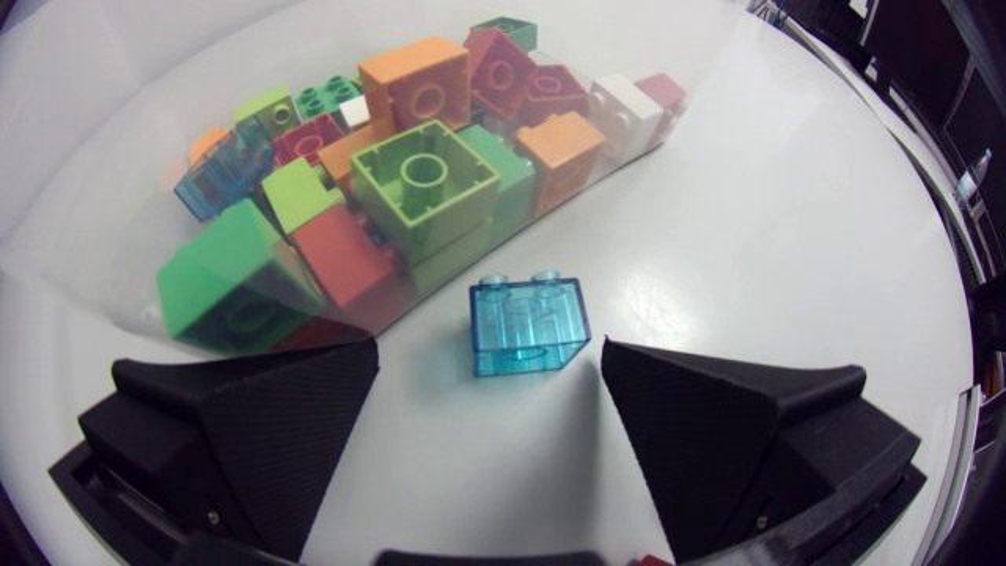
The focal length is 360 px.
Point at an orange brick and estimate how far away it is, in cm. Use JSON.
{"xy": [560, 143], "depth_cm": 11.0}
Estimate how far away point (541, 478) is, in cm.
9.7
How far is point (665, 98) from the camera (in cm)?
13.0
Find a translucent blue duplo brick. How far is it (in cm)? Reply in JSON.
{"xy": [528, 313], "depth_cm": 9.3}
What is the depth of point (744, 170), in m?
0.175
